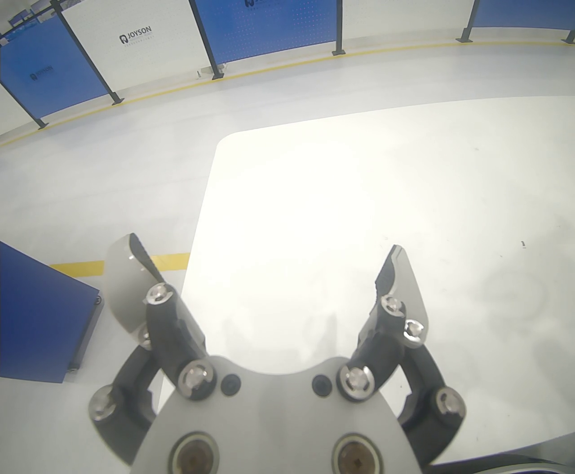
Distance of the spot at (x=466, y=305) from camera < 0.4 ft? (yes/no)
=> No
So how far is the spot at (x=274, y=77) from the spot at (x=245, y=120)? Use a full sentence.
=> The actual distance between the spot at (x=274, y=77) and the spot at (x=245, y=120) is close to 2.9 ft.
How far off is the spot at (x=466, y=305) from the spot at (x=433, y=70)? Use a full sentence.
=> The Euclidean distance from the spot at (x=433, y=70) to the spot at (x=466, y=305) measures 8.9 ft.
